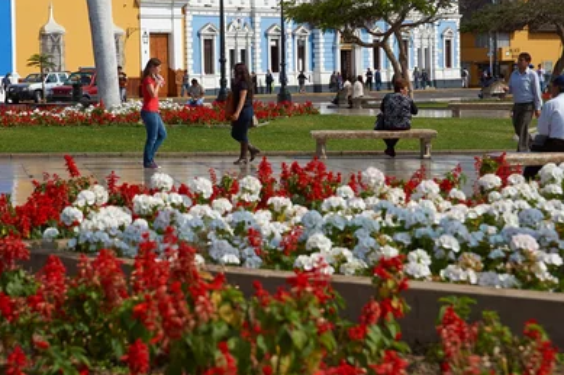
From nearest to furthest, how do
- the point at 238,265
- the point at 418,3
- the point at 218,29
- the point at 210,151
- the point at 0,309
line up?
the point at 0,309, the point at 238,265, the point at 210,151, the point at 418,3, the point at 218,29

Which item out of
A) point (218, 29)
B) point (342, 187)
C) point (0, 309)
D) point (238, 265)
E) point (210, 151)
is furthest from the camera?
point (218, 29)

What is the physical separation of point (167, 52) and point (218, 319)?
2218 inches

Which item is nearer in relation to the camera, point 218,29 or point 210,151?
point 210,151

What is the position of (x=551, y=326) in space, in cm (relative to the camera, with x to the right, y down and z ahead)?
(126, 65, 614)

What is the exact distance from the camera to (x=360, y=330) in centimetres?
505

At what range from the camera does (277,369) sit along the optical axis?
494 centimetres

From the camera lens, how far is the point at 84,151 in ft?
67.8

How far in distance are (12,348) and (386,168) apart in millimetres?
12226

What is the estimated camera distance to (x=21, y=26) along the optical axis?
5208cm

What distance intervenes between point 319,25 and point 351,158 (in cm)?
3019

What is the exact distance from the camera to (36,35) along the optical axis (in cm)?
5310

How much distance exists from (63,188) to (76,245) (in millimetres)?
1870

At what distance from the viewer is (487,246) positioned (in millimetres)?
7269

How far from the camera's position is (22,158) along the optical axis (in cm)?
2028

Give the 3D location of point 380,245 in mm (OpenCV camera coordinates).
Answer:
(549, 323, 7262)

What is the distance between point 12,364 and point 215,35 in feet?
194

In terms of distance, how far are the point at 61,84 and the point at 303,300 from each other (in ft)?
140

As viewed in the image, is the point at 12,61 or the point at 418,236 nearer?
the point at 418,236

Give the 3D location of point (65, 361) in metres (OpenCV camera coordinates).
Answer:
(-0.85, 0.68, 5.09)

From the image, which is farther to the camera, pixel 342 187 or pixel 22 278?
pixel 342 187

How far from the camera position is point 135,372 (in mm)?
4728

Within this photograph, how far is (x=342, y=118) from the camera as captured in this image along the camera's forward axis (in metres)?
30.8
